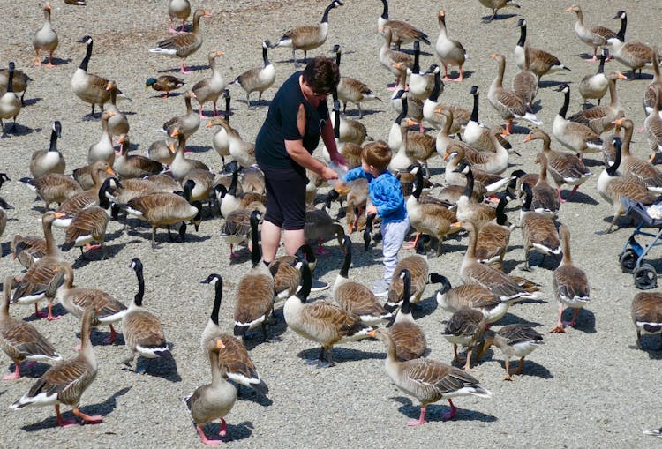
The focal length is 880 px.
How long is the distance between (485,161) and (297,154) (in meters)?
5.61

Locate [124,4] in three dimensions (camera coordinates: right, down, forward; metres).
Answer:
(-5.80, -6.19, 24.75)

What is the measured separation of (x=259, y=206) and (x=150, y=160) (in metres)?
2.86

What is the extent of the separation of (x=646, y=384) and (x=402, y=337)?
8.73 feet

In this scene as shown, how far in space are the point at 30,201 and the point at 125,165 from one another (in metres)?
1.72

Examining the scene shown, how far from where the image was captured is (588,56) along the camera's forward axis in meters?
21.5

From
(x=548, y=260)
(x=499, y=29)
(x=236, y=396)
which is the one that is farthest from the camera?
(x=499, y=29)

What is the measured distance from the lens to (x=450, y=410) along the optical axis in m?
9.05

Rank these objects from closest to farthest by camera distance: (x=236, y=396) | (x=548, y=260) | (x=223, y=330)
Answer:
1. (x=236, y=396)
2. (x=223, y=330)
3. (x=548, y=260)

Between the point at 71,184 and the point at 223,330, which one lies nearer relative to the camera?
the point at 223,330

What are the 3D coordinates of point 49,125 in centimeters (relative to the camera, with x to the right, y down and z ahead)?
(-572, -201, 1789)

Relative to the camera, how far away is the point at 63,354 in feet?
33.4

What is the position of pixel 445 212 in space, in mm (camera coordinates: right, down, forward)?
(1616, -175, 12430)

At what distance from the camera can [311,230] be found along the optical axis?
40.9ft

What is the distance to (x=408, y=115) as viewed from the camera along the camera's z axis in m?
17.2

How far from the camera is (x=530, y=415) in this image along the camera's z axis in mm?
8836

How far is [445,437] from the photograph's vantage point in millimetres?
8516

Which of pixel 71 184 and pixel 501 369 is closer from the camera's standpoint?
pixel 501 369

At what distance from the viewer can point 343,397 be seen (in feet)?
30.3

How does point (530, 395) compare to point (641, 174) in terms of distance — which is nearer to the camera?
point (530, 395)

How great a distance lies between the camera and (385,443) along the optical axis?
8453 millimetres

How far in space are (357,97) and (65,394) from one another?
10.4 meters

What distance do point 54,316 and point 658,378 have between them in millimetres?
7321
